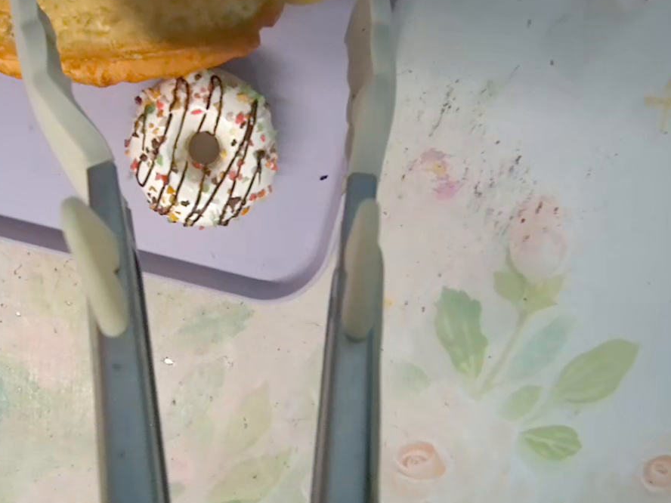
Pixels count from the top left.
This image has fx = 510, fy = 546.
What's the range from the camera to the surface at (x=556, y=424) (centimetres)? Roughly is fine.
33
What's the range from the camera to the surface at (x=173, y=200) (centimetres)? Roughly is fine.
22
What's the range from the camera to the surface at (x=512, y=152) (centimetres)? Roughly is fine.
30
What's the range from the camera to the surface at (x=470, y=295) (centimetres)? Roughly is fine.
31
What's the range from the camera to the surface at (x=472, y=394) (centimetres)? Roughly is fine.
32
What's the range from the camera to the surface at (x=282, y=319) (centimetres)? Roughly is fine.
28
